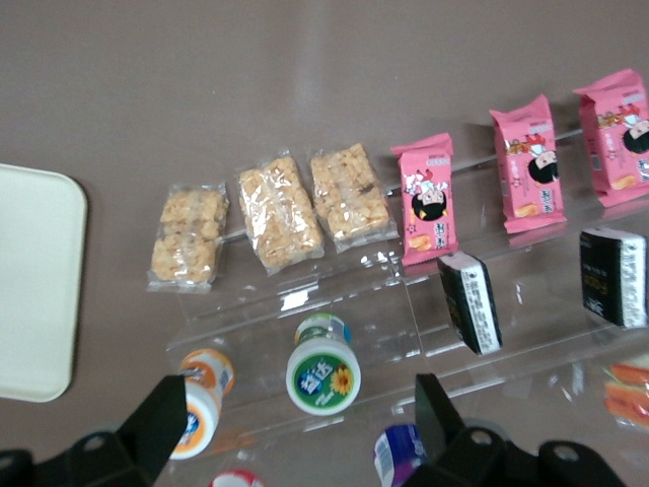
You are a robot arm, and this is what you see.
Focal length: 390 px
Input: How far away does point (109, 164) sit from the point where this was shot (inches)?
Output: 16.9
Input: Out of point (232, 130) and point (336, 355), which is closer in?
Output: point (336, 355)
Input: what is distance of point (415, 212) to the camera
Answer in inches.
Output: 14.7
